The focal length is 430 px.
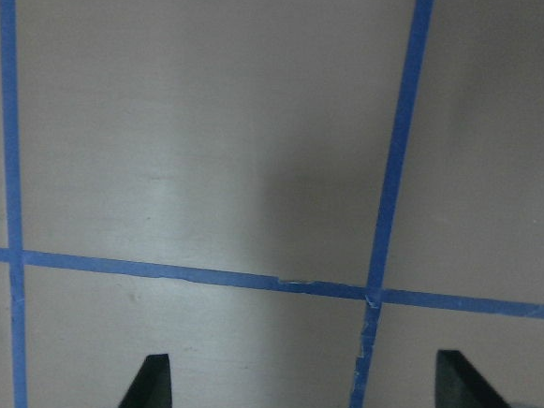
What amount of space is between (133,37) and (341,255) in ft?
0.601

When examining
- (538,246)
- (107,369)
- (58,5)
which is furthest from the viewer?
(107,369)

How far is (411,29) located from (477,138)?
0.245 feet

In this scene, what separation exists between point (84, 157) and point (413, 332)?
0.242m

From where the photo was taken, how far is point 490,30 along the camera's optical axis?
0.246m

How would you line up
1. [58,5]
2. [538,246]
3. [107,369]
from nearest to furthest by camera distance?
1. [58,5]
2. [538,246]
3. [107,369]

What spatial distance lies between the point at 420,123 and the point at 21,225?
0.262m

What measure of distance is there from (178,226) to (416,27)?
186 mm

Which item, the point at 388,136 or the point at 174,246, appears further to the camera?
the point at 174,246

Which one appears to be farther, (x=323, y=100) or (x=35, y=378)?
(x=35, y=378)

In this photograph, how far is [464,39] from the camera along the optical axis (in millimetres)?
248

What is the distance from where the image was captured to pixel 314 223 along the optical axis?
276mm

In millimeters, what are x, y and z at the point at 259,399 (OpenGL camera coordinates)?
(-9, -138, -307)

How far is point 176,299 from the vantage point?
29.2 cm

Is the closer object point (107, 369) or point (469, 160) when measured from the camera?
point (469, 160)

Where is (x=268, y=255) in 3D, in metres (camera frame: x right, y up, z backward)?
(-0.002, -0.034, -0.282)

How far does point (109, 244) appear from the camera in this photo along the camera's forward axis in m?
0.284

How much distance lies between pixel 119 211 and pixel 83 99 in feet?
0.237

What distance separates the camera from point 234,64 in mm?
255

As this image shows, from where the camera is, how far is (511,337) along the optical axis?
289 millimetres

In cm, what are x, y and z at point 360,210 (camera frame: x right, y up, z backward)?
(5.6, -0.4, -27.3)

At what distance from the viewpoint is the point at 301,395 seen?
0.304 m

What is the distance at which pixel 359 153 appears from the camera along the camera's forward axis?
26.5cm
